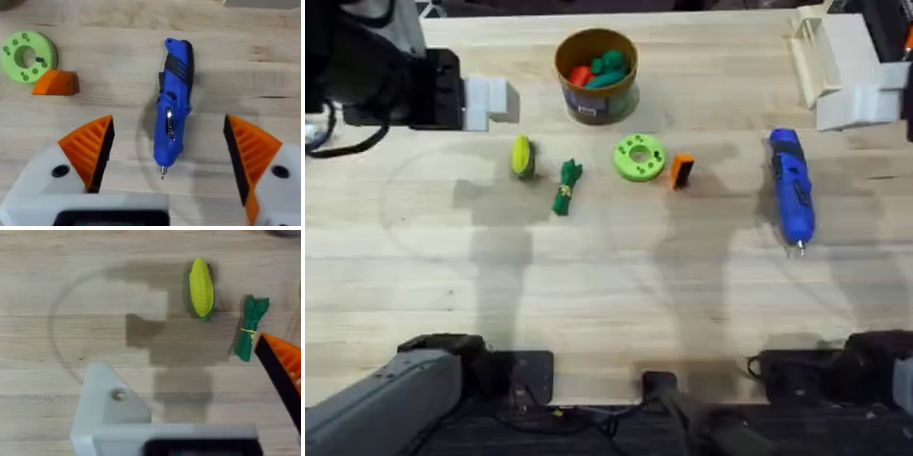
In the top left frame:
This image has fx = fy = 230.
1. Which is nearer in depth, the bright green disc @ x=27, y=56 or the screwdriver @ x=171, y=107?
The screwdriver
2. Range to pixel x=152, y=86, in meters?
0.394 meters
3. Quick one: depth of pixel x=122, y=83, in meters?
0.398 meters
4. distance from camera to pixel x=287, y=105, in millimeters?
374 millimeters
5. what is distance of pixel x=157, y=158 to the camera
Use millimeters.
362 millimeters
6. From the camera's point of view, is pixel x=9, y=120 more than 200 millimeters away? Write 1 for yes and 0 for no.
1
